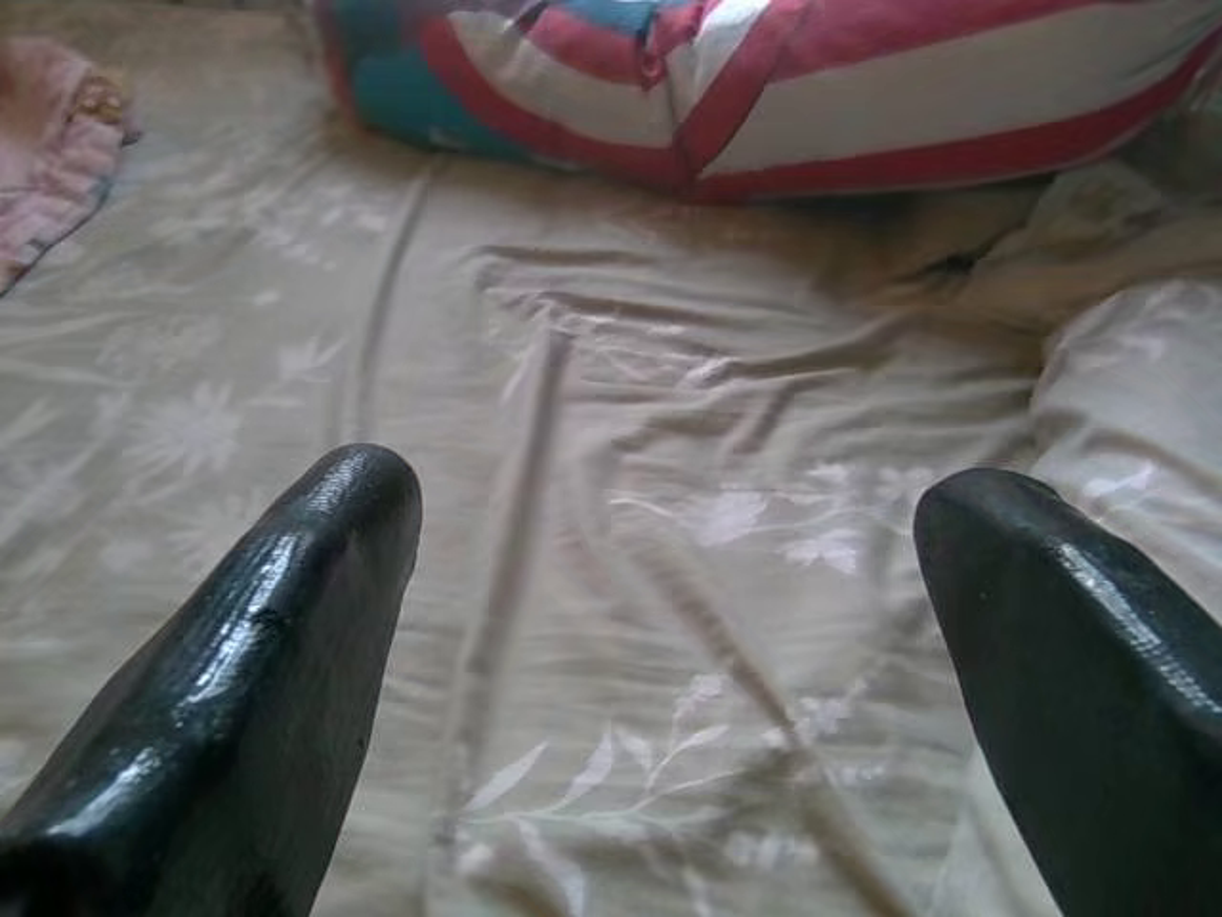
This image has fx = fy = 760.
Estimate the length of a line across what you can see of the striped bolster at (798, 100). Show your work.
Real size ≈ 79.6 cm
Endpoints: (342, 100), (1179, 100)
Size in pixels = 1179 − 342 = 837 px
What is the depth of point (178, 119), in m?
0.892
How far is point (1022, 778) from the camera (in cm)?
7.9
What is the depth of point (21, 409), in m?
0.548
